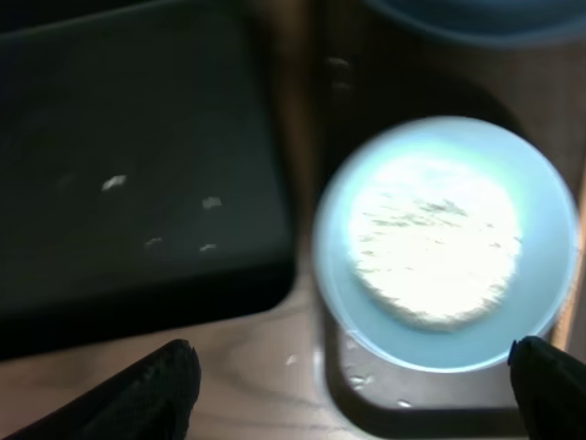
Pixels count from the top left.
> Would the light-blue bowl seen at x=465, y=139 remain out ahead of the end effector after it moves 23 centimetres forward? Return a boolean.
False
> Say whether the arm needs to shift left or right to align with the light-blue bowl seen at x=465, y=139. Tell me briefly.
In this image, the light-blue bowl seen at x=465, y=139 sits on the gripper's right.
